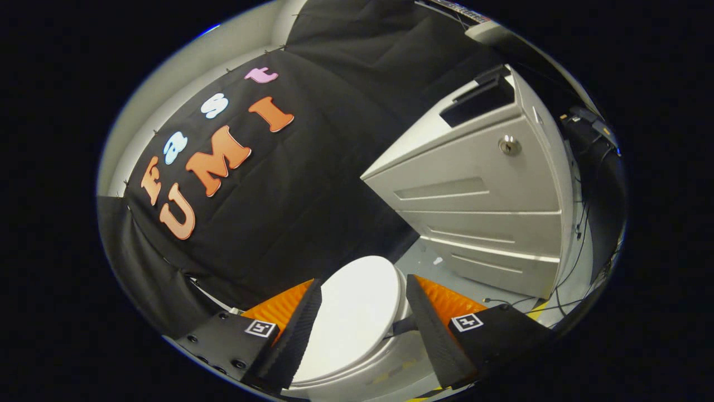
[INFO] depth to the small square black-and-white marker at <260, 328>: 63 mm.
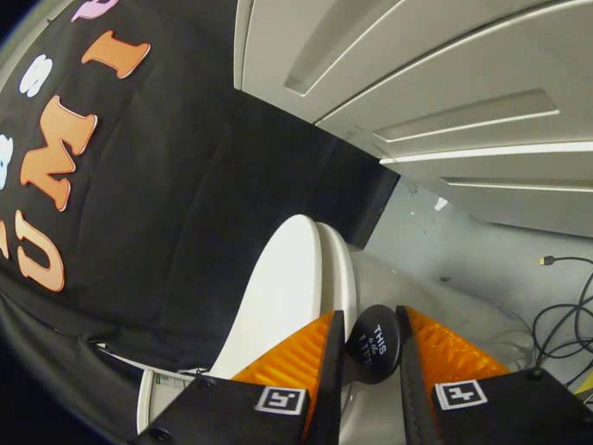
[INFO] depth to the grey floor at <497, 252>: 546 mm.
